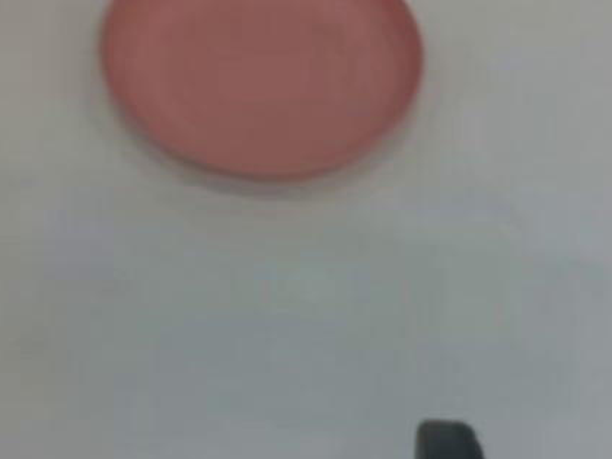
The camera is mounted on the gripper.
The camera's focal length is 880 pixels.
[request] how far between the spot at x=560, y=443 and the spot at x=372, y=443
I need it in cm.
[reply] The vector from the spot at x=560, y=443 to the spot at x=372, y=443 has a length of 9.6 cm.
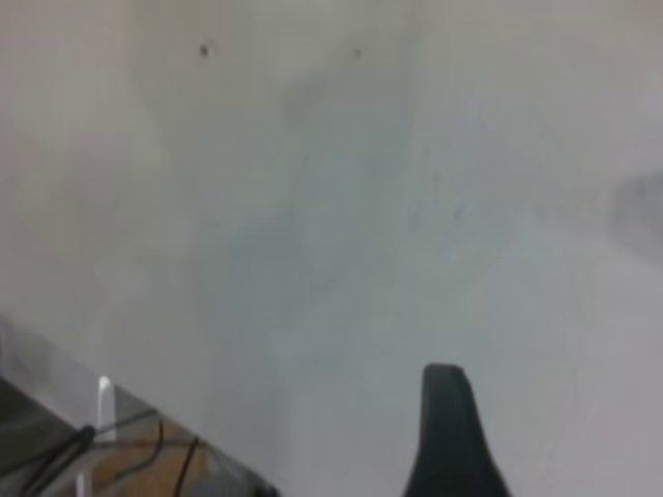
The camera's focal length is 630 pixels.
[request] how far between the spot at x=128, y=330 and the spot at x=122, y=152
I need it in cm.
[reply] The vector from the spot at x=128, y=330 to the spot at x=122, y=152 has a length of 11.8 cm.
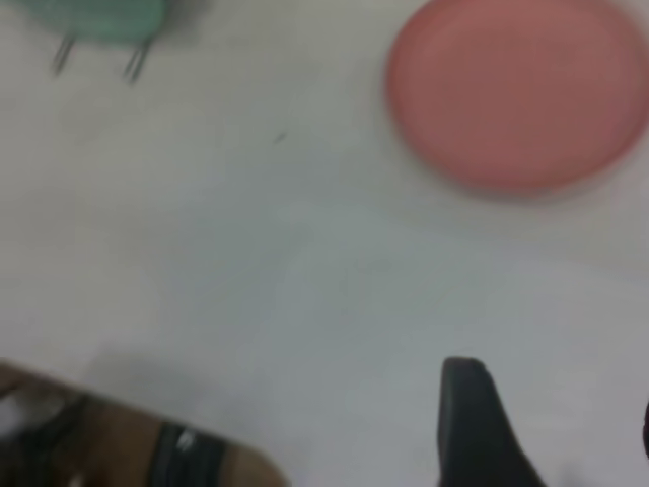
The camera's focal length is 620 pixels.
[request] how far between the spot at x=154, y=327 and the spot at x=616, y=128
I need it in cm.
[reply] The vector from the spot at x=154, y=327 to the spot at x=616, y=128 has a length of 37.4 cm.
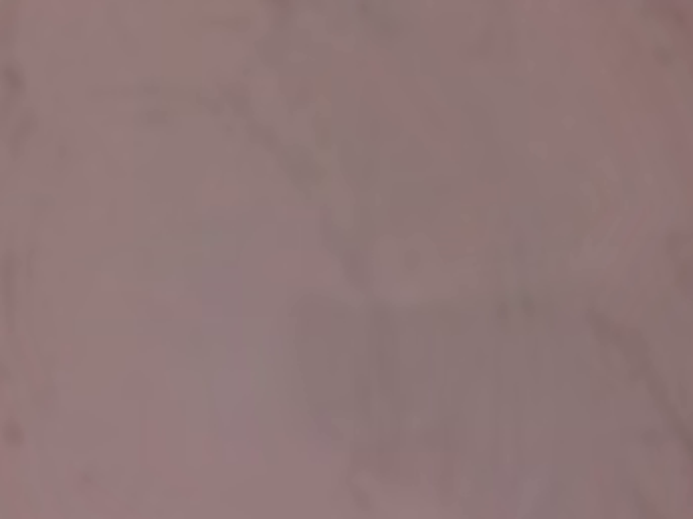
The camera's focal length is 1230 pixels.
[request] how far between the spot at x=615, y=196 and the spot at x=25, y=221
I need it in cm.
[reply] The vector from the spot at x=615, y=196 to the spot at x=25, y=221 has a length of 9.9 cm.
